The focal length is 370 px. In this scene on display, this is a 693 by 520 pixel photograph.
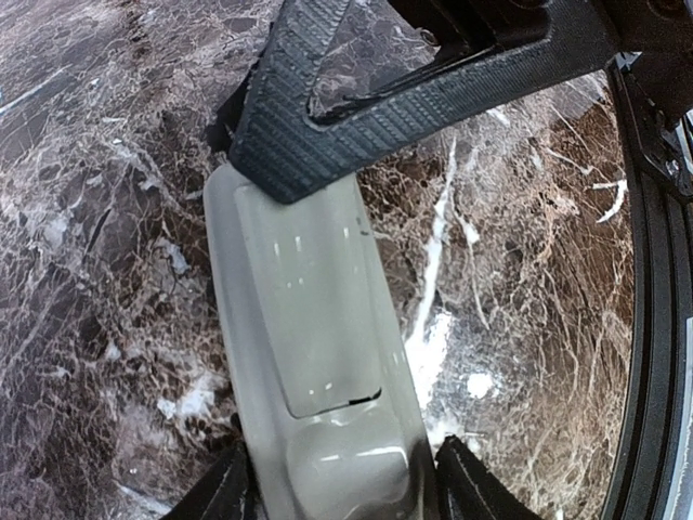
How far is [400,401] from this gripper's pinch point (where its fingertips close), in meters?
0.022

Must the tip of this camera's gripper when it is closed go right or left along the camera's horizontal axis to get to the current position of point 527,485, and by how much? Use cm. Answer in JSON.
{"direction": "right", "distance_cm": 6.7}

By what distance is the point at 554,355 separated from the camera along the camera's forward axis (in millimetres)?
126

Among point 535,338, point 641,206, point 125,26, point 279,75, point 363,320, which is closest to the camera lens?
point 279,75

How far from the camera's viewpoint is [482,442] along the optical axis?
0.361ft

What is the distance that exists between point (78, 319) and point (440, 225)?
133 mm

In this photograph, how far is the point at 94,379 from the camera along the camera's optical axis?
0.095 metres

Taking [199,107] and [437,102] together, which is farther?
[199,107]

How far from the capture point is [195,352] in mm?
105

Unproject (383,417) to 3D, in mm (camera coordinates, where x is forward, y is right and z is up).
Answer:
(85, 11, -38)

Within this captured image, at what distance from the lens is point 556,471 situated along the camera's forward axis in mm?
109

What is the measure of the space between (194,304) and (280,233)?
5.6 centimetres

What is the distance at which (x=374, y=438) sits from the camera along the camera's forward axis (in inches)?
3.23

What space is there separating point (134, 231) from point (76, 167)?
43 mm

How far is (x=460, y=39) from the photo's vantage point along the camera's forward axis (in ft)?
0.253

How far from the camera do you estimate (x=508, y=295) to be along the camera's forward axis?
5.19 inches

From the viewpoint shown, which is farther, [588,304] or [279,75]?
[588,304]

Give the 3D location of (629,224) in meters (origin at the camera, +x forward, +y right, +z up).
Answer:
(0.164, 0.165, 0.021)

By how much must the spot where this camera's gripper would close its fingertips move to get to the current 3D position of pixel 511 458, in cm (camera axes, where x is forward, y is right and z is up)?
(1.7, 5.9, -1.6)

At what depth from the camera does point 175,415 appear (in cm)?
9.7

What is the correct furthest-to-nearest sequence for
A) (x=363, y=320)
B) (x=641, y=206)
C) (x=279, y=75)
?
(x=641, y=206) > (x=363, y=320) > (x=279, y=75)

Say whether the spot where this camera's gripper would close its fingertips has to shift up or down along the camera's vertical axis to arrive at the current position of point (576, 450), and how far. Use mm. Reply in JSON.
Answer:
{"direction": "down", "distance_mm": 21}

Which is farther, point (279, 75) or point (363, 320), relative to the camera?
point (363, 320)

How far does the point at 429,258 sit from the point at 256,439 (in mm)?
84

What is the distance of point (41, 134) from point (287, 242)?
14.0cm

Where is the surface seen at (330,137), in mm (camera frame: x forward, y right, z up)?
(62, -1, 22)

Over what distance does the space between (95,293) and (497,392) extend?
141mm
